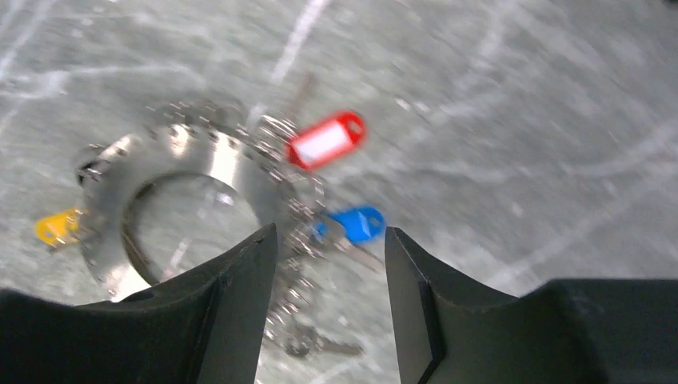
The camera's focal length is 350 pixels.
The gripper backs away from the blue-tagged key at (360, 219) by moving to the left.
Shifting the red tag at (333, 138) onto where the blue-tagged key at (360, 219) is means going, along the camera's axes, 1.7 centimetres to the right, 4.8 centimetres down and 0.9 centimetres forward.
